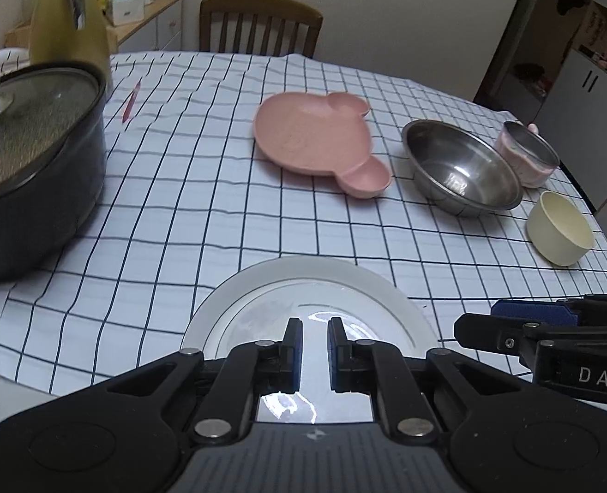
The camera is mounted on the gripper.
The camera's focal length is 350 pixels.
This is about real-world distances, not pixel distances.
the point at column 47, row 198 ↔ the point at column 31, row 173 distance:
3.9 cm.
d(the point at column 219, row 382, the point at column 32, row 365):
25.3 cm.
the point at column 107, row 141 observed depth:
39.4 cm.
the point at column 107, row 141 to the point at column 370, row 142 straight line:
35.1 cm.
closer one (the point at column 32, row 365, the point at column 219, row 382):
The point at column 219, row 382.
